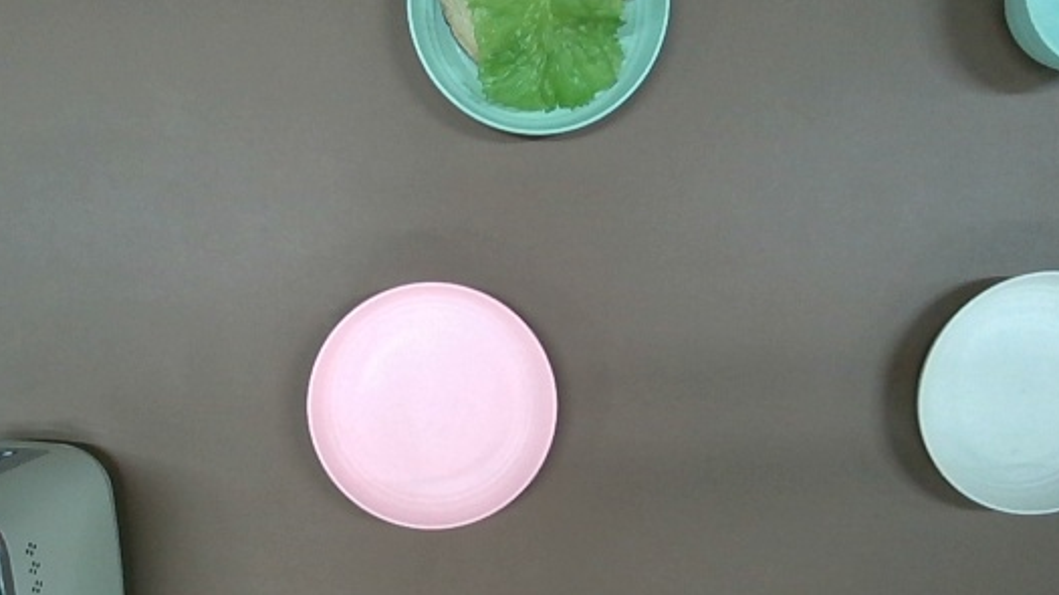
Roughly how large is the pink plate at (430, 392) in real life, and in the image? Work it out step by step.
Physical span ~ 20.0 cm
Opposite edges: (344, 318), (520, 494)
Span in pixels = sqrt((520 - 344)**2 + (494 - 318)**2) = 249 px
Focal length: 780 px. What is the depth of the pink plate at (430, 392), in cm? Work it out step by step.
Depth = focal length * physical span / span in pixels = 780 * 20.0 / 249 = 62.7 cm
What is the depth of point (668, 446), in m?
0.650
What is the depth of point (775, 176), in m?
0.619
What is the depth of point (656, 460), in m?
0.651
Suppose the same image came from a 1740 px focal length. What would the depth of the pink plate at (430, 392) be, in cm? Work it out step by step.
Depth = focal length * physical span / span in pixels = 1740 * 20.0 / 249 = 139.8 cm
